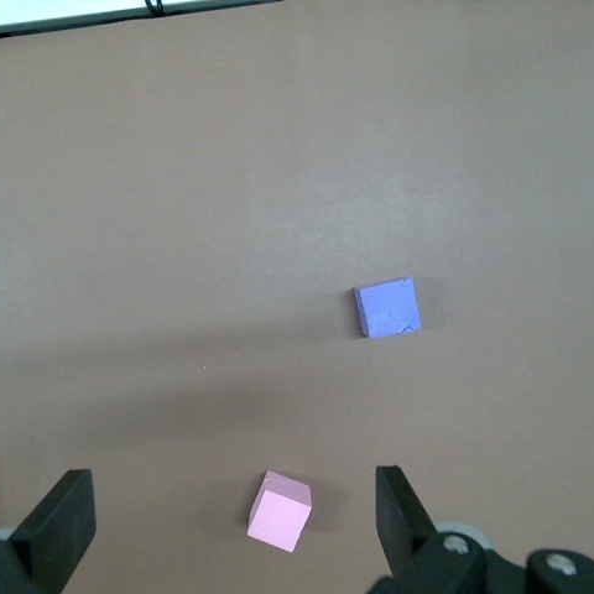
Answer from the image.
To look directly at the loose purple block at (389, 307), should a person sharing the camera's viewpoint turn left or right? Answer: Right
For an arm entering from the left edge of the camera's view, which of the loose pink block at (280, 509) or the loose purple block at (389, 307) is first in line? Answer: The loose pink block
